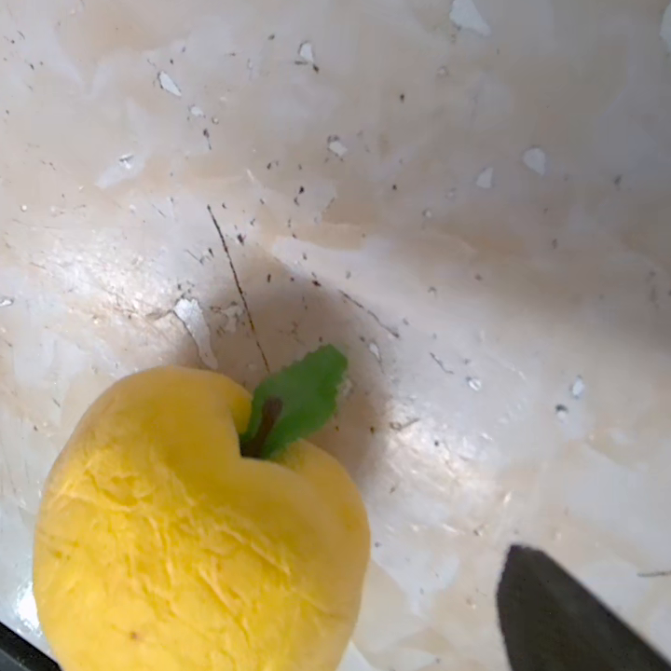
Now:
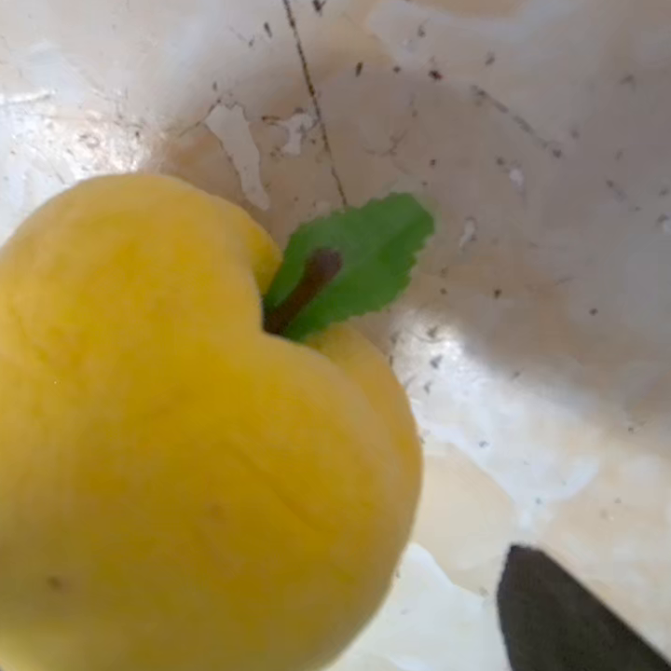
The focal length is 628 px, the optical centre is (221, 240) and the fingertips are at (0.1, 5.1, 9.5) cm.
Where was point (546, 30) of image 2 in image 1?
[379, 258]
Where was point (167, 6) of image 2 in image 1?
[148, 236]
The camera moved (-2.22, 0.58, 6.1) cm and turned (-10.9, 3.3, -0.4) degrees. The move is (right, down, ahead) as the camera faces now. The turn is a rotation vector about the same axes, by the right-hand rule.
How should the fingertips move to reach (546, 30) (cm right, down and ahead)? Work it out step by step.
Same point in image 1: (379, 258)
Lens distortion: small
With the camera's turn undone = (379, 258) rotated by (10.9, -3.3, 0.4) degrees = (343, 139)
Shift in x = 343 − 546 = -203 px
Pixels from centre = 343 − 221 = 122 px
Depth = (focal length × move right − pixels from centre × move ahead) ÷ shift = (628 × (-2.22) − 122 × 6.1) ÷ (-203) = (-1394.16 − 744.2) ÷ (-203) = -2138.36 ÷ (-203) = 10.5 cm
Right of the camera ≈ 5.4 cm
Down from the camera ≈ -3.3 cm
From the fingertips = (right, down, depth) − fingertips = (5.4, -3.3, 10.5) − (0.1, 5.1, 9.5) = (5.3, -8.4, 1.0) cm
Is that point where the fingertips would close? no
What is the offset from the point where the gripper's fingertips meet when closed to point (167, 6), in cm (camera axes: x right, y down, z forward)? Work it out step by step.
Same point in image 1: (148, 236)
Lens distortion: small, but non-square pixels can throw off triangulation
Estimated depth ≈ 12.1 cm
Right of the camera ≈ -1.0 cm
Down from the camera ≈ -4.2 cm
From the fingertips = (right, down, depth) − fingertips = (-1.0, -4.2, 12.1) − (0.1, 5.1, 9.5) = (-1.1, -9.3, 2.6) cm
Is that point where the fingertips would close? no
